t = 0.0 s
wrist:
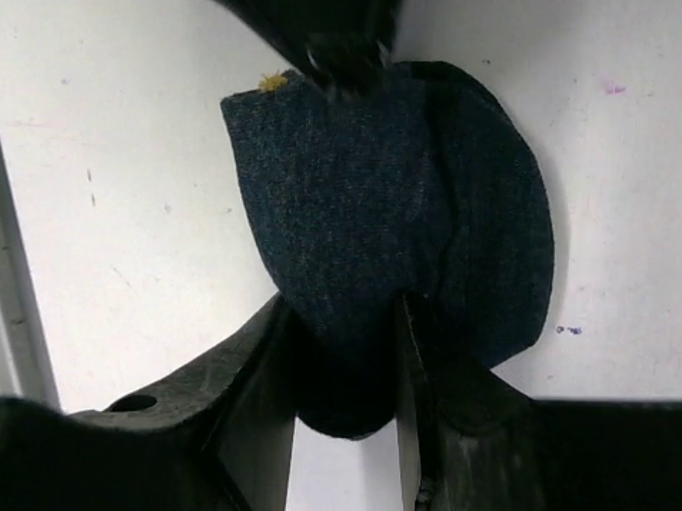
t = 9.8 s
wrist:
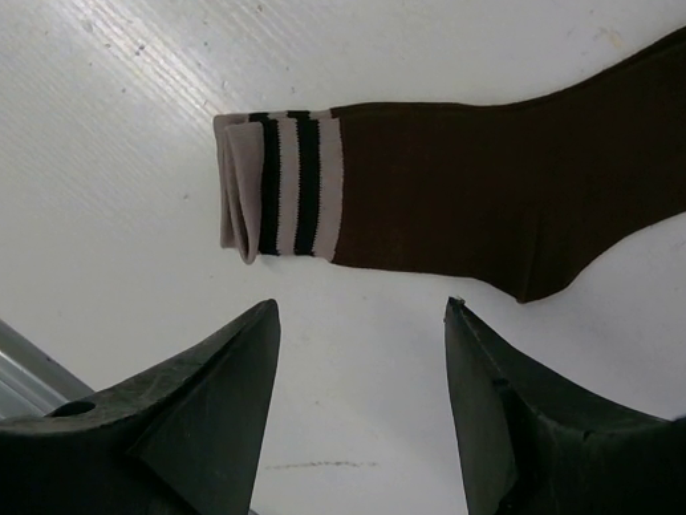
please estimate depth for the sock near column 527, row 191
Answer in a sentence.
The range from the camera to the sock near column 527, row 191 is 25.2 centimeters.
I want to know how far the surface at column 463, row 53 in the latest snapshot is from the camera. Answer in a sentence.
The distance from the camera to the surface at column 463, row 53 in the latest snapshot is 24.1 centimeters.
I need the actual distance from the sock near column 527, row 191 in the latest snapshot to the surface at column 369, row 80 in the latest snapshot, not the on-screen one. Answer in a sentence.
The 3D distance between the sock near column 527, row 191 in the latest snapshot and the surface at column 369, row 80 in the latest snapshot comes to 9.5 centimeters.
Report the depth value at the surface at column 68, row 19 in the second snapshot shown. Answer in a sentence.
The depth of the surface at column 68, row 19 in the second snapshot shown is 25.9 centimeters.
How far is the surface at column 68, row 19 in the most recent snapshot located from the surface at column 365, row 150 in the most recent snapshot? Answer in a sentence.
Going straight from the surface at column 68, row 19 in the most recent snapshot to the surface at column 365, row 150 in the most recent snapshot covers 15.8 centimeters.
